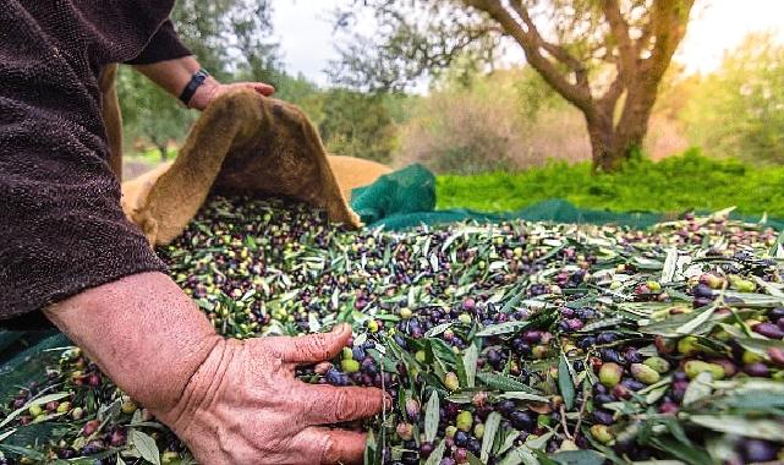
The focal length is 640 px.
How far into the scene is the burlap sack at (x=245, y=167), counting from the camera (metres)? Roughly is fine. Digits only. 1.60
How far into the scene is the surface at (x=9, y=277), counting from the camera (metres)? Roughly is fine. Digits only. 0.81
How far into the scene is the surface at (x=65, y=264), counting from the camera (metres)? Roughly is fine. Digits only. 0.81
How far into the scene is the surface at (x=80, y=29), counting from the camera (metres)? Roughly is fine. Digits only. 0.93
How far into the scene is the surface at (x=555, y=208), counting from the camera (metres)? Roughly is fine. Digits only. 1.79
